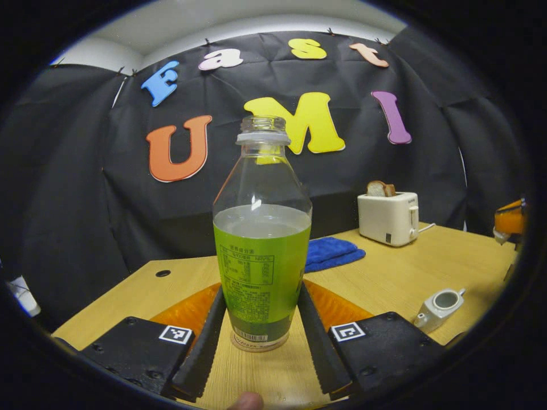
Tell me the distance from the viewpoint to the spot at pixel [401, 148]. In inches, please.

24.9

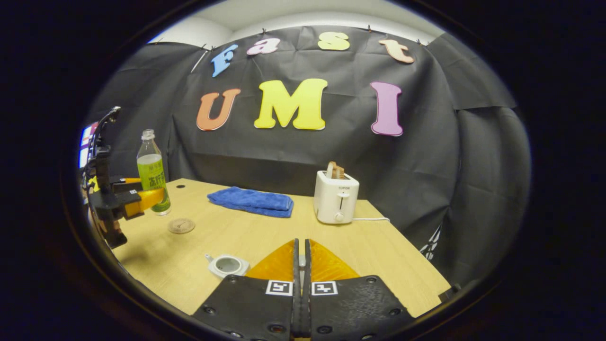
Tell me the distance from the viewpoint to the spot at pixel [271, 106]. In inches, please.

26.1

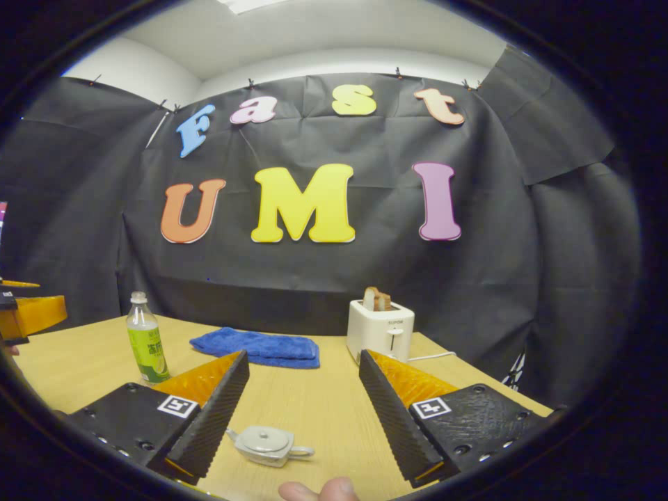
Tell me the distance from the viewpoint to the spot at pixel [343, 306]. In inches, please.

26.9

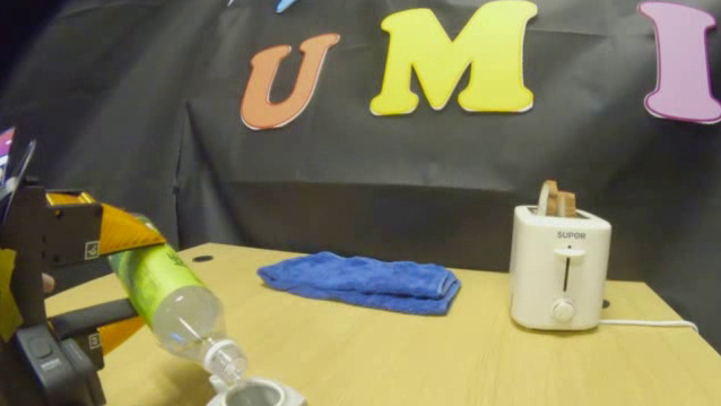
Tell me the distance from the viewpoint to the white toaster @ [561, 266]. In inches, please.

15.0

